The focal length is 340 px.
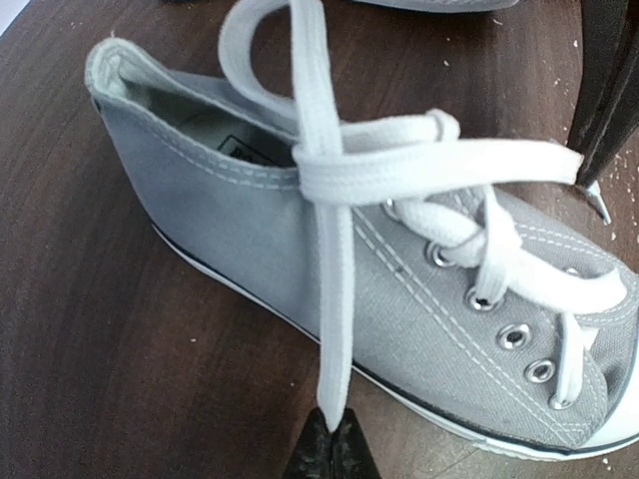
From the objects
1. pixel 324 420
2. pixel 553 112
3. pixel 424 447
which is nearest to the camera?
pixel 324 420

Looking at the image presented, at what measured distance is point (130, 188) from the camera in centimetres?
14.2

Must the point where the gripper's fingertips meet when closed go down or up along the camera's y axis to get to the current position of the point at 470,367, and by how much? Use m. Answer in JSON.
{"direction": "up", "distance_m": 0.020}

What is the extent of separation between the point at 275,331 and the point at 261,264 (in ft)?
0.153

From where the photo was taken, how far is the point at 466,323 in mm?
82

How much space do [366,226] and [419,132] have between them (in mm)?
26

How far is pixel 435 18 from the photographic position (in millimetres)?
166

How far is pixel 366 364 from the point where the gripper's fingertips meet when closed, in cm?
2.1

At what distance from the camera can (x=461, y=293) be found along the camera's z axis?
7.9 centimetres

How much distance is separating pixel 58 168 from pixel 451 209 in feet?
0.653

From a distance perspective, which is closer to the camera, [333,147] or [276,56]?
[333,147]

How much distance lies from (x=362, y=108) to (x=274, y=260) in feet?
0.322

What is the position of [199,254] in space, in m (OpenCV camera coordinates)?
(-0.041, 0.002, 0.102)

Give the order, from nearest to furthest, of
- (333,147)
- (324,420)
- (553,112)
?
(333,147) < (324,420) < (553,112)

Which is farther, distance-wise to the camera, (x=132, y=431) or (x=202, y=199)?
(x=132, y=431)

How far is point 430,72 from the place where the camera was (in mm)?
156

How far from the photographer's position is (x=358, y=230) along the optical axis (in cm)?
8.2

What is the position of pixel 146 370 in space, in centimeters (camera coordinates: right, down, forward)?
(-7.8, 5.2, 12.4)

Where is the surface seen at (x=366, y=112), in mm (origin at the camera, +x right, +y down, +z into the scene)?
(18, -65, 149)

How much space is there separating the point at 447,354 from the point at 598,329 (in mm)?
55

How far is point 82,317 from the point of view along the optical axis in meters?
0.128

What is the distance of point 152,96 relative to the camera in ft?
0.285

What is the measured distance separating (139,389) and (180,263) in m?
0.059

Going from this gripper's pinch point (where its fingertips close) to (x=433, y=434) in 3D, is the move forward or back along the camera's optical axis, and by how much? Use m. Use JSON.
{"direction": "forward", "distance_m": 0.026}

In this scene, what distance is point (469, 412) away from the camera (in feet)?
0.304

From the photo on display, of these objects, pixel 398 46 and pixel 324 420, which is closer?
pixel 324 420

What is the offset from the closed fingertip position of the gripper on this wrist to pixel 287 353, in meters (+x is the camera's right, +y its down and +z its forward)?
(-0.017, -0.012, 0.034)
